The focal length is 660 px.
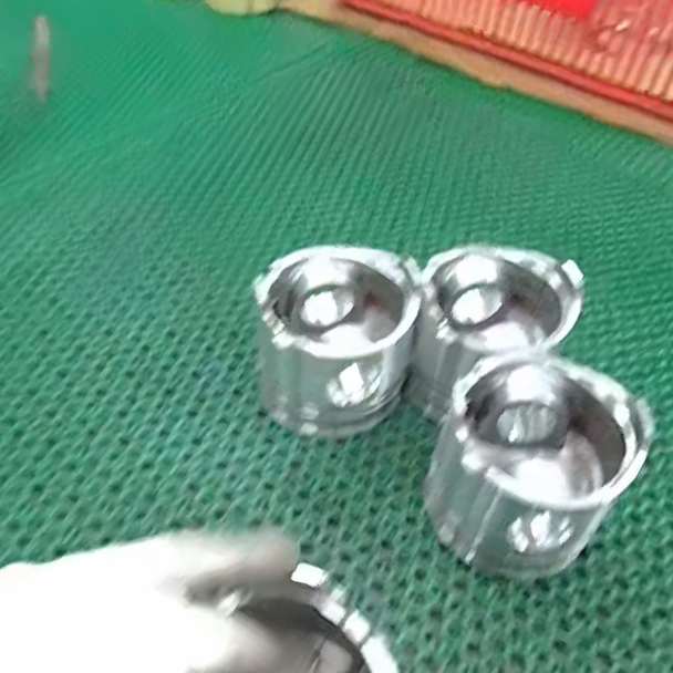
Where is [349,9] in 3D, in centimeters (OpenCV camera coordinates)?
(1.6, -41.1, 82.7)

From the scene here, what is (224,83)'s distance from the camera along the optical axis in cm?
68.6

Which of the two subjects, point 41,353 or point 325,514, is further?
point 41,353

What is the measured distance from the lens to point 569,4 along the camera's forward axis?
2.227ft

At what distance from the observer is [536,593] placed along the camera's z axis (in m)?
0.342

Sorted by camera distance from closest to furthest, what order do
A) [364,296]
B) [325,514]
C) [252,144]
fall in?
[325,514], [364,296], [252,144]

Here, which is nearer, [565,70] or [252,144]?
[252,144]

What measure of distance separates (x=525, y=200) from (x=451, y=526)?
32.3cm

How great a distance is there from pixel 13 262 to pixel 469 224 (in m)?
0.360

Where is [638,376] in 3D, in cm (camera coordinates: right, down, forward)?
(20.5, 2.7, 44.7)

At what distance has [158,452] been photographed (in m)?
0.388

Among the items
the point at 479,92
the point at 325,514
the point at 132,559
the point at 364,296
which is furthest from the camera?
the point at 479,92

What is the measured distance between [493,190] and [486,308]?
19.6 cm

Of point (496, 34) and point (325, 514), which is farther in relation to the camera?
point (496, 34)

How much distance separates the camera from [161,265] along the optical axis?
1.653 feet

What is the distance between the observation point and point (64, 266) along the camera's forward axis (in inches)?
19.24

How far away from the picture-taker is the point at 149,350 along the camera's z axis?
17.37 inches

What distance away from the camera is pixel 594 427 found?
1.148 feet

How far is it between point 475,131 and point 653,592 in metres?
0.456

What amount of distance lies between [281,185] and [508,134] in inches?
9.33

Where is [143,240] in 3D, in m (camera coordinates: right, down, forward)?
(-0.153, -0.076, 0.521)

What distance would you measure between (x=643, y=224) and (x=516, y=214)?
10.9 centimetres

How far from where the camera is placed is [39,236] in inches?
19.91
